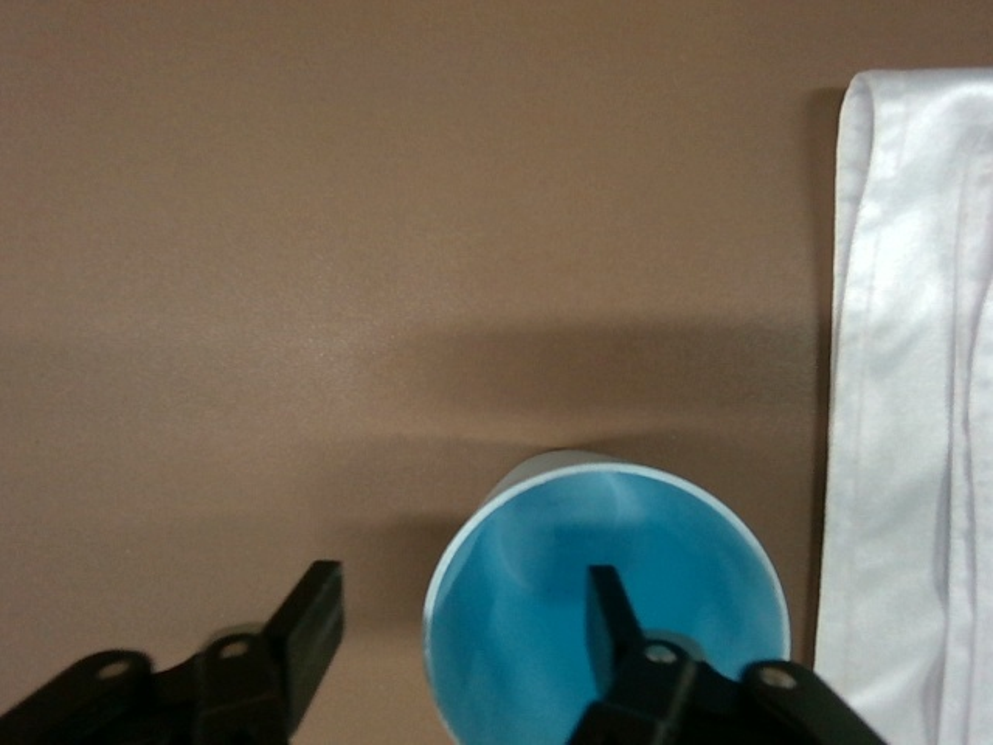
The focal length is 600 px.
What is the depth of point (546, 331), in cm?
20.4
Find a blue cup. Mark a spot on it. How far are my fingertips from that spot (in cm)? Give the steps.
Where the fingertips would meet: at (463, 606), depth ≈ 16.4 cm
Blue cup: at (505, 606), depth ≈ 19.3 cm
Forward = object depth - fingertip depth = 19.3 - 16.4 = 2.9 cm
Right of the fingertips ≈ 1.2 cm
Down from the fingertips ≈ 1.1 cm
Straight-line distance = √(forward² + right² + down²) = √(2.9² + 1.2² + 1.1²) = 3.3 cm
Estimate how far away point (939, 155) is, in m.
0.194
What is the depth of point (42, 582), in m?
0.208
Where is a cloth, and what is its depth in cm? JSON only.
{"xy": [905, 624], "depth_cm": 20.4}
